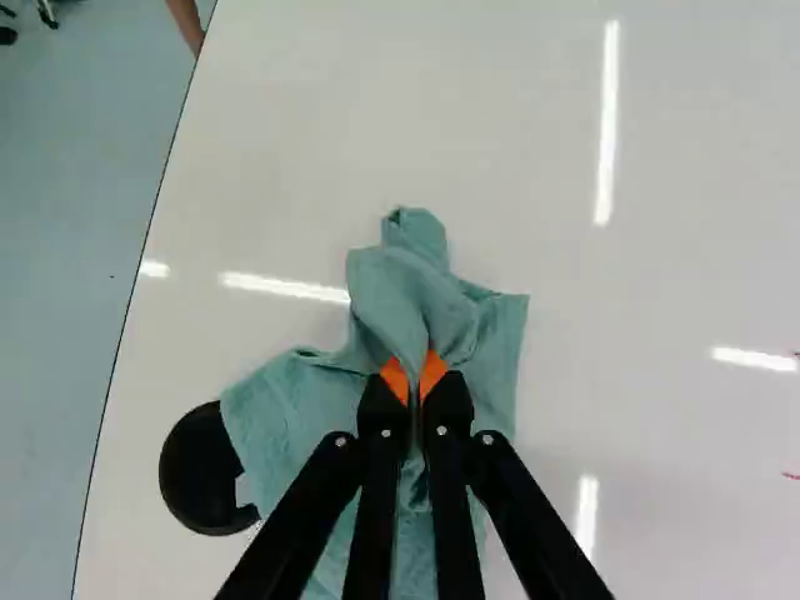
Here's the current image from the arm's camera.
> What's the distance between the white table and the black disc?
About 35 cm apart.
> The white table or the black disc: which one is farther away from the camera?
That would be the white table.
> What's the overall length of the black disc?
8 cm.
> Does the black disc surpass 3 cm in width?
yes
